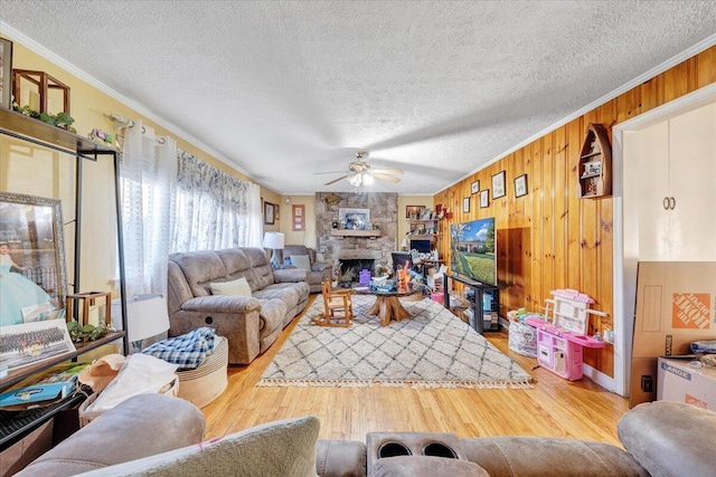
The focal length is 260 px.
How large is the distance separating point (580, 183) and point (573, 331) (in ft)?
4.26

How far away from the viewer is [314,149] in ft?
10.7

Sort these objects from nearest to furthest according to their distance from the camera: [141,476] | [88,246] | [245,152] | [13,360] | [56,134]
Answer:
1. [141,476]
2. [13,360]
3. [56,134]
4. [88,246]
5. [245,152]

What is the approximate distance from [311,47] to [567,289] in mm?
2902

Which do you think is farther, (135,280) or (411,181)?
(411,181)

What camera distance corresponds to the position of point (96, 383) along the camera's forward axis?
5.05 feet

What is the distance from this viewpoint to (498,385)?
216 cm

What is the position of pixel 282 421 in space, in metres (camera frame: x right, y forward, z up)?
(-0.12, 0.44, -0.30)

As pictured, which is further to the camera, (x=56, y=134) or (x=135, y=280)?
(x=135, y=280)

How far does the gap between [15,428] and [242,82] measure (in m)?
2.19

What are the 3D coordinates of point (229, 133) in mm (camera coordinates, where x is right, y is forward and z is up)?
(-1374, 2838, 1128)

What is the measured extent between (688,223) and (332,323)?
3488 mm

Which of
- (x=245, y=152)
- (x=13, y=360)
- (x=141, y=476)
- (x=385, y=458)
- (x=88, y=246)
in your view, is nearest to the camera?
(x=141, y=476)

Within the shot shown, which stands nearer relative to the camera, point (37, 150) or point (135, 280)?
point (37, 150)

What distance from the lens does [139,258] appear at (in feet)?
7.23

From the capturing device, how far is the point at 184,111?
2.36 meters

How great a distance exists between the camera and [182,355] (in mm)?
1921

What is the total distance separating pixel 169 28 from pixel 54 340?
176cm

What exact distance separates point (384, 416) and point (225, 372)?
1.31 m

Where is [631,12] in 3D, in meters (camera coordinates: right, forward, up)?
(1.35, 1.31, 1.12)

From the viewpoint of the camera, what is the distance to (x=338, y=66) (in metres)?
1.71

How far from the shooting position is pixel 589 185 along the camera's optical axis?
229 centimetres

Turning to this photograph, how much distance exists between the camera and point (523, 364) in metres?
2.51
